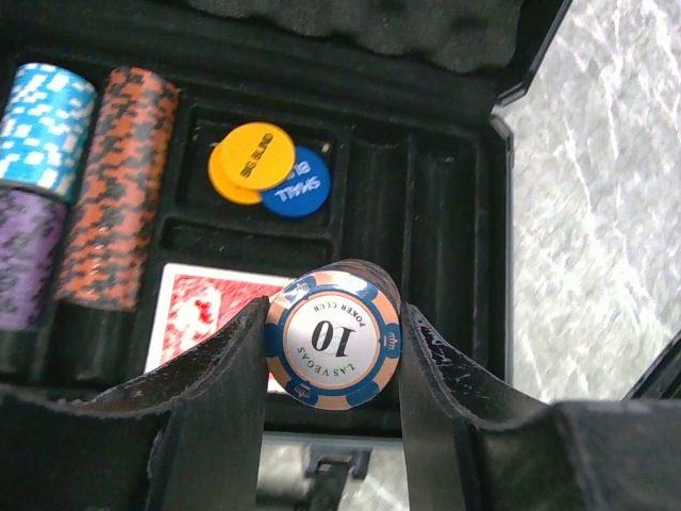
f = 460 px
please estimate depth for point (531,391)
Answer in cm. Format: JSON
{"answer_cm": 32.0}
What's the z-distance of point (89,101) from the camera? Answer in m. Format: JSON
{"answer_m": 0.267}
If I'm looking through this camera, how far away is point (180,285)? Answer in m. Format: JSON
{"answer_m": 0.264}
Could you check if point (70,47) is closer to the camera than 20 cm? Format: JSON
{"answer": false}
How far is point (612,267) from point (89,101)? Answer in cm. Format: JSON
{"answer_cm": 38.5}
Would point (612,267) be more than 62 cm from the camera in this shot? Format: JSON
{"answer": false}
